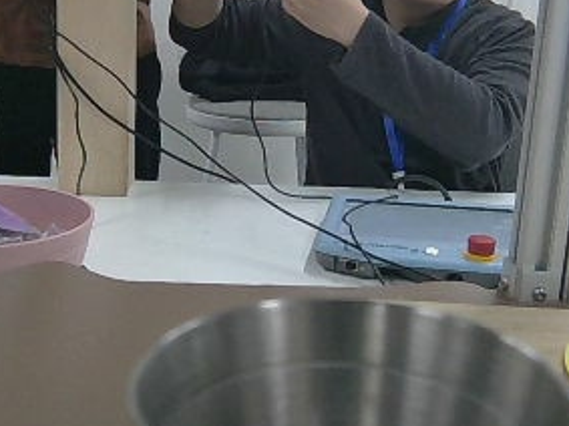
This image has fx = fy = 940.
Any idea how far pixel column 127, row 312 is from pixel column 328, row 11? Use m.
My estimate is 0.684 m.
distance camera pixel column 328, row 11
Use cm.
Around 118.5 cm.
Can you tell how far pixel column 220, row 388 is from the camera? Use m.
0.147 m.
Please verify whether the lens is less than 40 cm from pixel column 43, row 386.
no
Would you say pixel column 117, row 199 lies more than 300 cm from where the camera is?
no
